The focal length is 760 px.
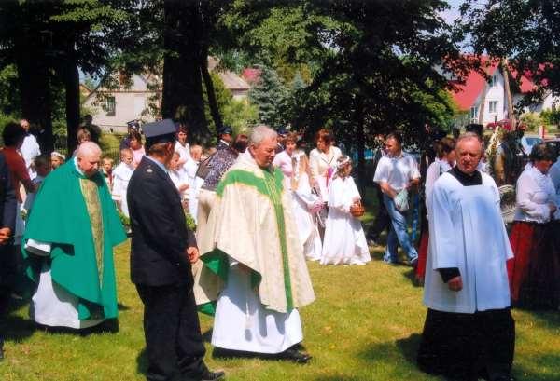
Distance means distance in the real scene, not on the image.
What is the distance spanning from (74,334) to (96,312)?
38 centimetres

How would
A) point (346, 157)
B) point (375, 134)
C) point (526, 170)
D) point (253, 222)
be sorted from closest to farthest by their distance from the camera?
1. point (253, 222)
2. point (526, 170)
3. point (346, 157)
4. point (375, 134)

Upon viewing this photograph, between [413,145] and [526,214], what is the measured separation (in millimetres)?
10159

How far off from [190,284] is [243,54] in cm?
1725

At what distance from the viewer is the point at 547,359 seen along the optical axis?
6762 mm

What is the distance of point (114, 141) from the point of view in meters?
46.7

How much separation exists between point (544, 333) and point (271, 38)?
10.4m

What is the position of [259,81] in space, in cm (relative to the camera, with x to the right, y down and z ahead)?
(-151, -785, 5434)

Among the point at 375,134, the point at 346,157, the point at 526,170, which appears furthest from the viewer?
the point at 375,134

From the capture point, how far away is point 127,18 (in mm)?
19422

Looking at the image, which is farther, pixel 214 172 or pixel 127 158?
pixel 127 158

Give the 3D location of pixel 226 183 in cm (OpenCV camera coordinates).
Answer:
(-46, -6, 641)

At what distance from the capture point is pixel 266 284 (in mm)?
6340

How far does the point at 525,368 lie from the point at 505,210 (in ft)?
16.9

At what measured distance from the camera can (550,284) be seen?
8.34 m

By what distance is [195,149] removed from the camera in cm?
1305

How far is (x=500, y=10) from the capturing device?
14.9 metres

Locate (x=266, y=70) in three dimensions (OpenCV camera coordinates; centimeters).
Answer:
(-95, -845, 5303)

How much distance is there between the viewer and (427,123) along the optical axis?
17547mm

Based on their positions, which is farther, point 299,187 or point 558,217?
point 299,187

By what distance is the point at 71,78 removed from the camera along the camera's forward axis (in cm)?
2448

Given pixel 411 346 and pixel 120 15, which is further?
pixel 120 15

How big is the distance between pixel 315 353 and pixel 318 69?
1144 centimetres
